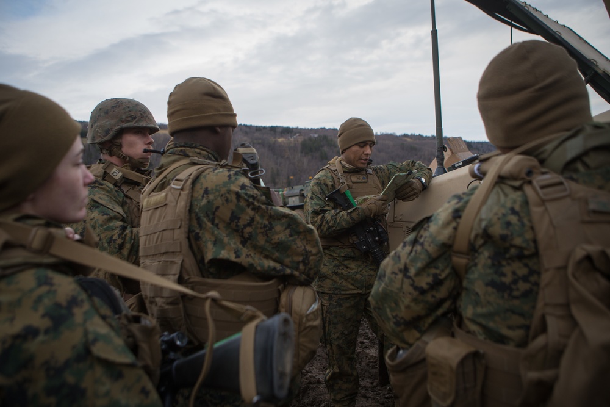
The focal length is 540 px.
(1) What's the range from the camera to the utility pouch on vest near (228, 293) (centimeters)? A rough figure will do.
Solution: 159 cm.
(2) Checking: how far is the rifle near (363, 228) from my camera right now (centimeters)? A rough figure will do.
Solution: 265 cm.
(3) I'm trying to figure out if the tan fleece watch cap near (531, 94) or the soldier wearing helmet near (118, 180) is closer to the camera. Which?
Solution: The tan fleece watch cap.
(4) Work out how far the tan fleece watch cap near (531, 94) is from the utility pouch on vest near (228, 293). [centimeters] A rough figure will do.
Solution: 99 cm.
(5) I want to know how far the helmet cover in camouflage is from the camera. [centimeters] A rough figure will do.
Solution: 221 cm.
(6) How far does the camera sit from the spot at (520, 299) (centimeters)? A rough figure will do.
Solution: 124 cm.
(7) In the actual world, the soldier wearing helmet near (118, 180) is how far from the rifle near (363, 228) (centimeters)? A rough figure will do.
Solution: 117 cm.
